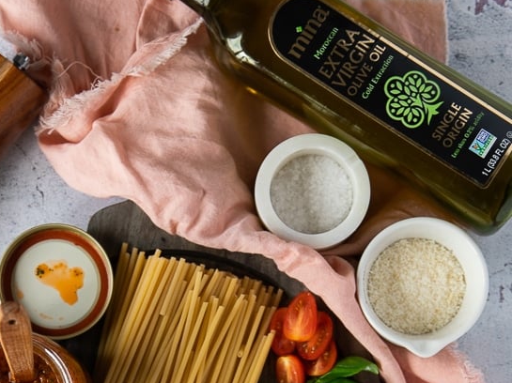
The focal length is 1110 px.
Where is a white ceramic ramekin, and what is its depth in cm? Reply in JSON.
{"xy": [470, 273], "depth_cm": 65.7}
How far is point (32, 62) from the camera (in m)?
0.693
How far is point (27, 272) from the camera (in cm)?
66.6
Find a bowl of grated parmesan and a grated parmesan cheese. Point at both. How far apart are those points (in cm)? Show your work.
Bowl of grated parmesan: at (423, 284), depth ≈ 66.2 cm
Grated parmesan cheese: at (416, 285), depth ≈ 66.3 cm
Gap across the image ≈ 0.4 cm
Depth gap = 66.3 - 66.2 = 0.1 cm
Distance = √(gap across the image² + depth gap²) = √(0.4² + 0.1²) = 0.4 cm
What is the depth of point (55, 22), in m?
0.688
